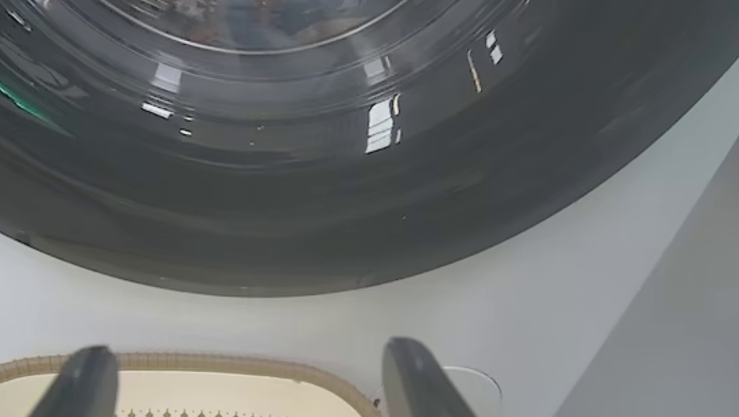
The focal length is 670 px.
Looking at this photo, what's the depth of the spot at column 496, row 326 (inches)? 17.9 in.
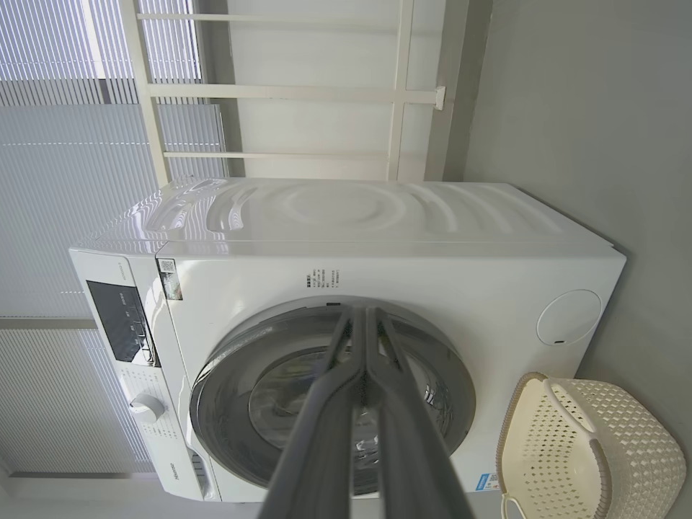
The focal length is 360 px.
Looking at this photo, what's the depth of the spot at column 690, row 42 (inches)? 15.2 in.
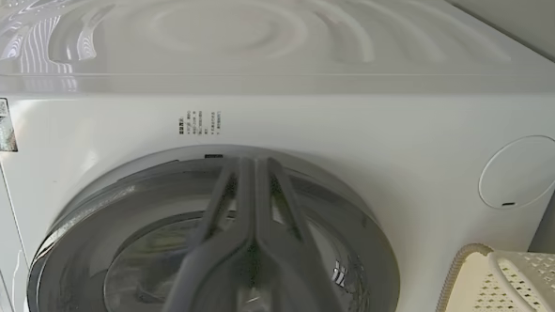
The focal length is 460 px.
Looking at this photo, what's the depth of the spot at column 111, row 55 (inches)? 19.9 in.
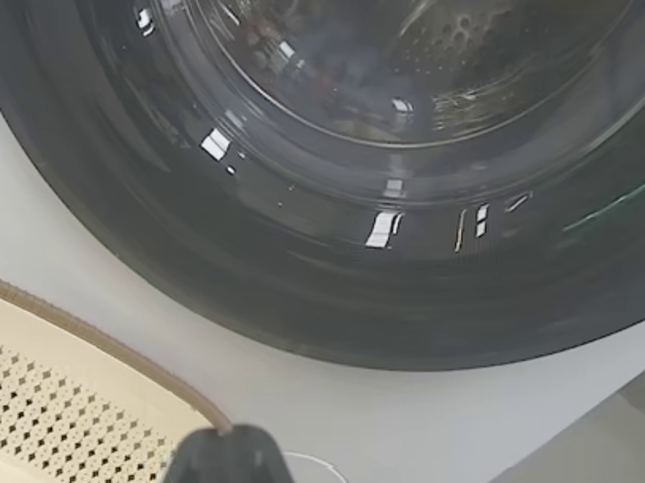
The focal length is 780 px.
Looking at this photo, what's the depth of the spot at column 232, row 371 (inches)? 20.8 in.
